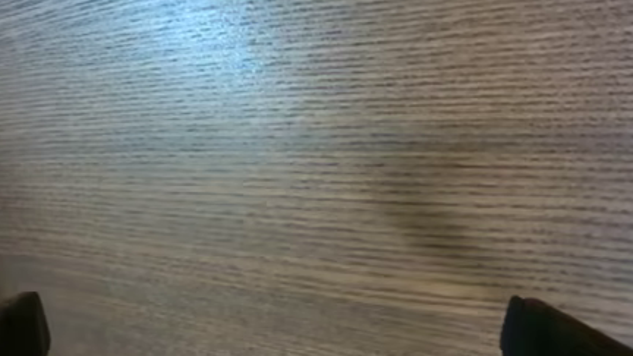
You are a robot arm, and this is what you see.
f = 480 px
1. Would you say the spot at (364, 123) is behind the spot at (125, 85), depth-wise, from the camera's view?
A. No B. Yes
A.
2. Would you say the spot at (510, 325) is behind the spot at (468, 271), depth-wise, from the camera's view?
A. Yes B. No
B.
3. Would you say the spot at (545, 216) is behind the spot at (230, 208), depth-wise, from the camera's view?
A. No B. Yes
A.
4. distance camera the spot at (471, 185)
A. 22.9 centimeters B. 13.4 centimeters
B.
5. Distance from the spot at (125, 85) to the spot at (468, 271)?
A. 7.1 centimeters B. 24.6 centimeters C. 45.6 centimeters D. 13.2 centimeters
D.
